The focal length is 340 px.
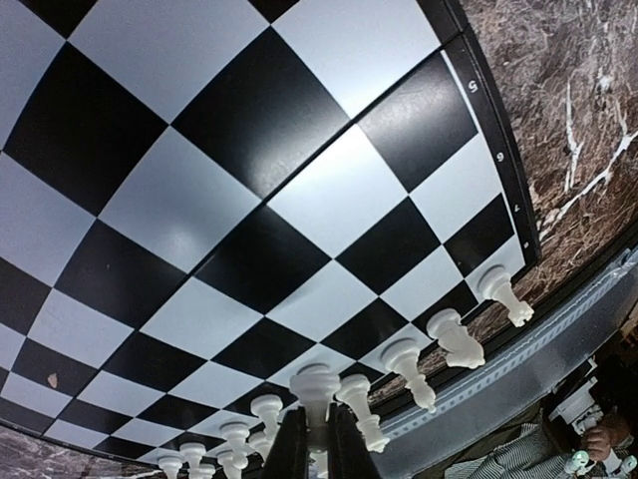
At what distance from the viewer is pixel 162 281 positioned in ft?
0.312

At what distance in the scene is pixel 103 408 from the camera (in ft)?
0.415

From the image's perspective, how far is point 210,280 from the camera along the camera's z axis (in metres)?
0.100

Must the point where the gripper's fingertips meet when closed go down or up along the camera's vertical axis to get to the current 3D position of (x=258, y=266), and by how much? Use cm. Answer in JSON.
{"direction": "up", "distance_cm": 4.6}

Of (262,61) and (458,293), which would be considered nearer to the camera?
(262,61)

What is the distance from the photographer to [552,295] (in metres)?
0.243

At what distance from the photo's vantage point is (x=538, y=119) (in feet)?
0.398

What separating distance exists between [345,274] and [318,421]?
0.163 feet

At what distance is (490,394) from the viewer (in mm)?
343

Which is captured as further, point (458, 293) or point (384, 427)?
point (384, 427)

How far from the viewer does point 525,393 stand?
436 millimetres

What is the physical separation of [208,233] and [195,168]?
1.9cm

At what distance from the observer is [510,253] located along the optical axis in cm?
14.4

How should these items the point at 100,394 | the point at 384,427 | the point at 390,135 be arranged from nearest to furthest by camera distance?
the point at 390,135 → the point at 100,394 → the point at 384,427

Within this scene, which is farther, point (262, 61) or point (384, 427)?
point (384, 427)

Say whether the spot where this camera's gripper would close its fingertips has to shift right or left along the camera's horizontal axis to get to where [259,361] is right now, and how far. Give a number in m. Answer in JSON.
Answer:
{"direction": "left", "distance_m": 0.023}

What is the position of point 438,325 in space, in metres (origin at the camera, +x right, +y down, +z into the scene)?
(0.060, 0.040, 0.149)

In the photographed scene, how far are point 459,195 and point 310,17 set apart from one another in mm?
76

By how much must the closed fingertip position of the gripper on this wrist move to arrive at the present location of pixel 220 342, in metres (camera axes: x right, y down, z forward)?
(-0.035, -0.017, 0.026)

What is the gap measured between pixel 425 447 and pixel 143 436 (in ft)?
1.332

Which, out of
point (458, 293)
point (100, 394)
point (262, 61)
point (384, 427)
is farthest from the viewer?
point (384, 427)

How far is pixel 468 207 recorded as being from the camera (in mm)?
115

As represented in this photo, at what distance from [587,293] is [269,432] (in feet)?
1.079

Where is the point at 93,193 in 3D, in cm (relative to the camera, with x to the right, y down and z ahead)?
(-5.4, -1.2, 7.3)

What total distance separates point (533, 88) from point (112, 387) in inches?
8.47

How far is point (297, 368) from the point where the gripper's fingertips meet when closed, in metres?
0.052

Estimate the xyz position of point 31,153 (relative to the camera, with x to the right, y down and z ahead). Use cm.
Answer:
(-6.6, -2.1, 6.1)
